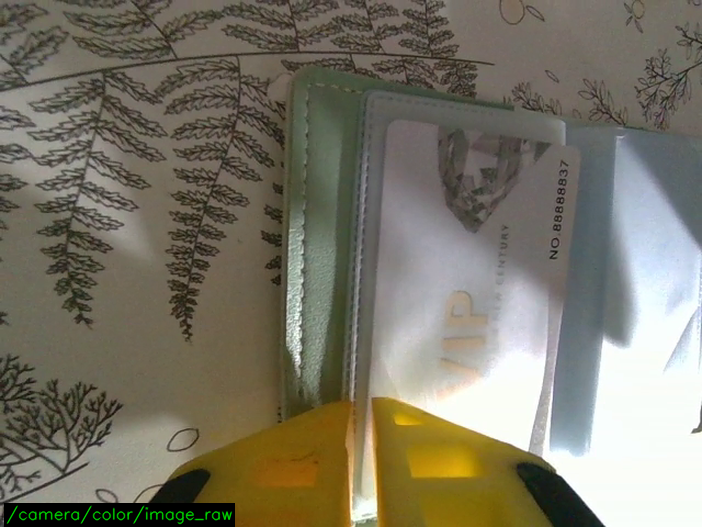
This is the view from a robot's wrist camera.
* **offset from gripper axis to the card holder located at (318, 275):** Left by 1 centimeter and up by 3 centimeters
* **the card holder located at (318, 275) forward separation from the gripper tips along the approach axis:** 1 centimeter
